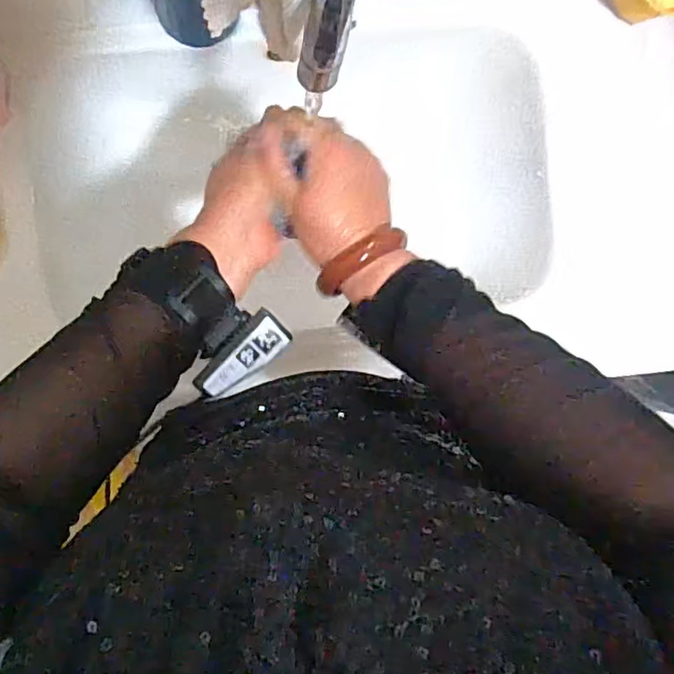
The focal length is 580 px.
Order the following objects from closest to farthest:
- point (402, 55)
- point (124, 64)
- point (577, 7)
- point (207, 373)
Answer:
point (207, 373) < point (124, 64) < point (577, 7) < point (402, 55)

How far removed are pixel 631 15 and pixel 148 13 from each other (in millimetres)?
454

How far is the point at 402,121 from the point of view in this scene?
0.706 m

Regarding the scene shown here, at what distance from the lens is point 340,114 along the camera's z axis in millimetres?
721

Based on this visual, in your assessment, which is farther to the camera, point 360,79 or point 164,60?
point 360,79

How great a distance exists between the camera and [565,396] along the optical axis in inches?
13.56

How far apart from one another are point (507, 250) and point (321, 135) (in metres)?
0.331

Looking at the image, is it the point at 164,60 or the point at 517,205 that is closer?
the point at 164,60

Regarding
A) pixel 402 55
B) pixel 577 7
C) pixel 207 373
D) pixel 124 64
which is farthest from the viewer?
pixel 402 55

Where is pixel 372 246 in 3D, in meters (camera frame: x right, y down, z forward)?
(0.020, -0.062, 0.394)

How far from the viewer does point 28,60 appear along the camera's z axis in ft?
1.558

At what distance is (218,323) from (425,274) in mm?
137

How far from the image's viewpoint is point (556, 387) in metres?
0.350

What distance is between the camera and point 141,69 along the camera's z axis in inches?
21.07

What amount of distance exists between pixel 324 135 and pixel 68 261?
31.6 centimetres

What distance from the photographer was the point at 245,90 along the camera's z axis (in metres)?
0.589

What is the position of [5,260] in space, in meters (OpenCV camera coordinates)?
(-0.316, -0.074, 0.510)

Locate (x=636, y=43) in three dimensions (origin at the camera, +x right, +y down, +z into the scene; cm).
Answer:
(27.4, -27.9, 59.1)

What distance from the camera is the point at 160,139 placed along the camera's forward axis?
1.882 feet

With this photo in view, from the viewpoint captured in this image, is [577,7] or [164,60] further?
[577,7]

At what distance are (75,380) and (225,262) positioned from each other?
11.9 cm

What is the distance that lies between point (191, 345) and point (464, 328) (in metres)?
0.171

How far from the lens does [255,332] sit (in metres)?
0.380
